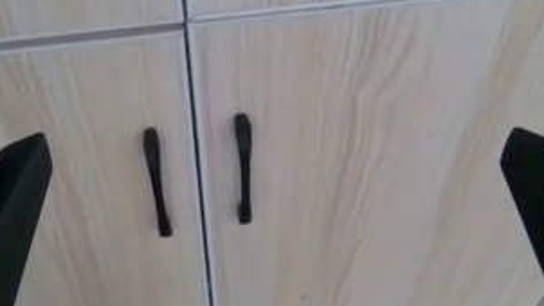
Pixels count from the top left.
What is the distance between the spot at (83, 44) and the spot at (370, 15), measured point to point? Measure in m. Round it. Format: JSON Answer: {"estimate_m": 0.20}
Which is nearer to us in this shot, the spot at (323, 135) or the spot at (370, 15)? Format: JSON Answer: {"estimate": "spot at (370, 15)"}
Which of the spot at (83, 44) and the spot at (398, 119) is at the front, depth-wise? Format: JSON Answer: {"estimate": "spot at (83, 44)"}
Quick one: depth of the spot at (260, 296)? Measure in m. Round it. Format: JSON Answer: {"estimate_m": 0.64}
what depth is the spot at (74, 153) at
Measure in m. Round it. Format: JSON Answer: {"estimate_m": 0.47}
